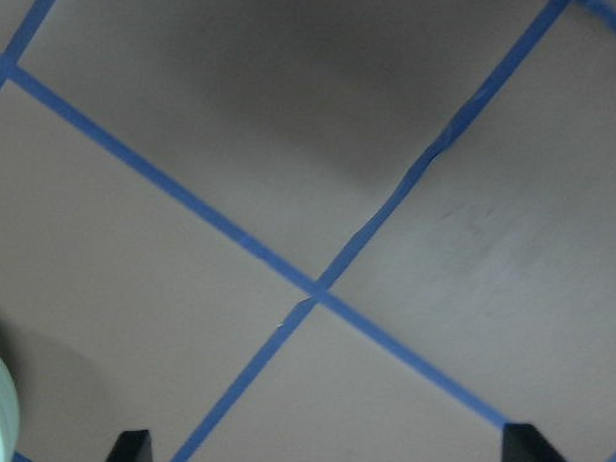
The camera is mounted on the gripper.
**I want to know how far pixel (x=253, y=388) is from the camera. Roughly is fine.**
About 0.38 meters.

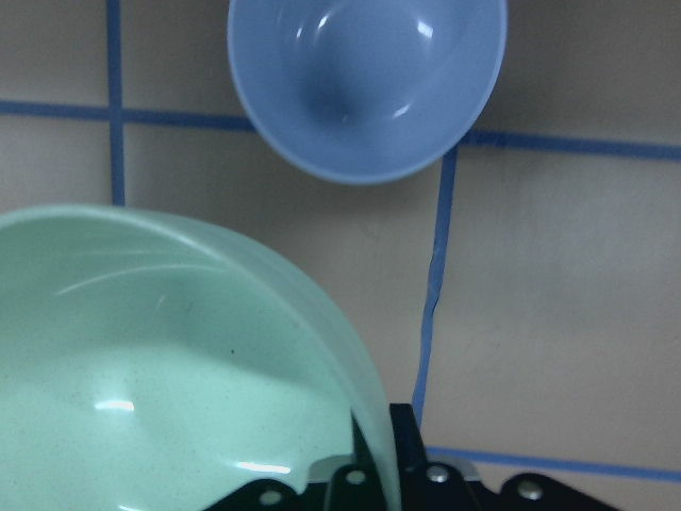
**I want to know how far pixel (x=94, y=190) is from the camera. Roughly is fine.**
About 0.37 meters.

